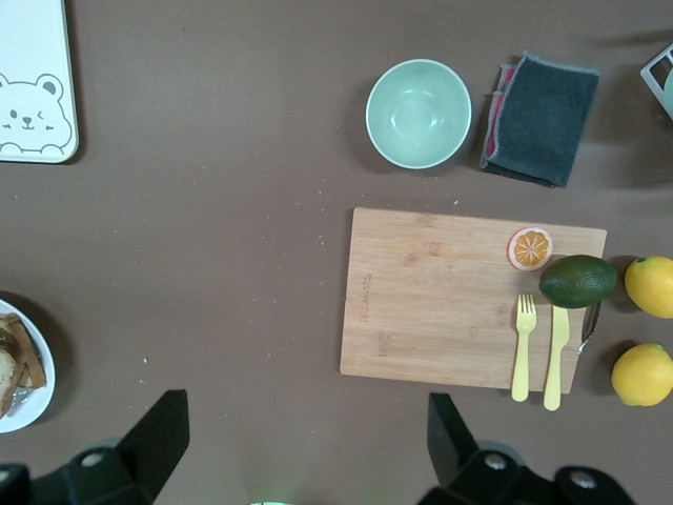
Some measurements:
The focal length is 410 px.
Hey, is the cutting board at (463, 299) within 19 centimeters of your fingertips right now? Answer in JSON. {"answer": false}
